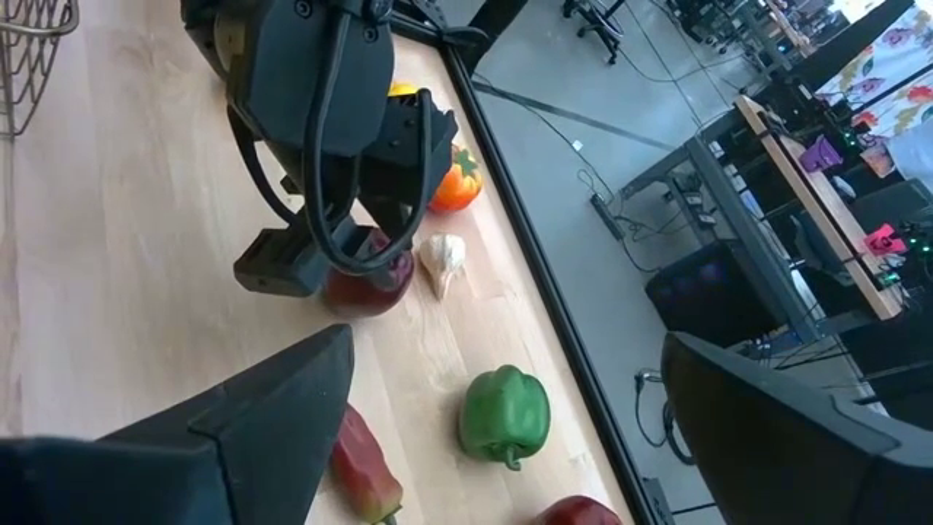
If the picture were mirrored horizontally, on which side of the green pepper at pixel (506, 407) would the red chili at pixel (365, 476) show up, right or left?
right

If someone pokes the left side of the green pepper at pixel (506, 407) from the camera's perspective, does it slide closer or farther with respect to the red chili at pixel (365, 476)?
farther

